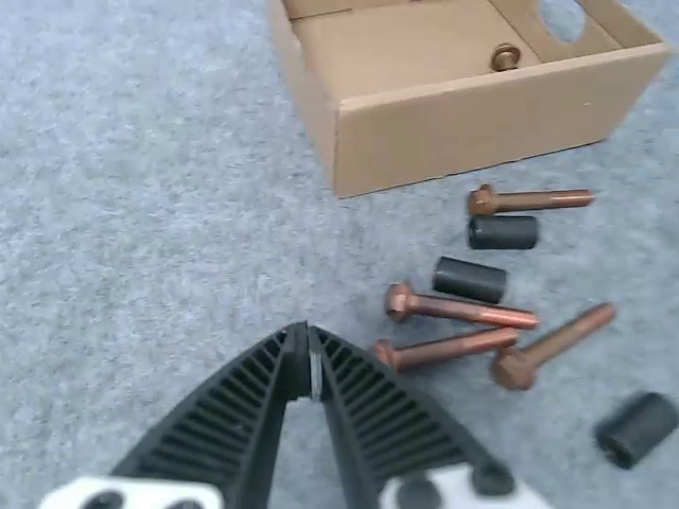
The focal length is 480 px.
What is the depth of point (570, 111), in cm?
27.3
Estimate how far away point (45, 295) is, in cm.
23.9
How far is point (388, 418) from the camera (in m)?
0.094
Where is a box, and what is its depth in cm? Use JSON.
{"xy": [401, 101], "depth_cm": 22.8}
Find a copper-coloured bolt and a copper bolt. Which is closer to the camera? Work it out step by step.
Copper-coloured bolt: at (484, 202), depth ~ 26.3 cm
Copper bolt: at (515, 366), depth ~ 21.5 cm
Comparison: 21.5 < 26.3
Closer to the camera: copper bolt
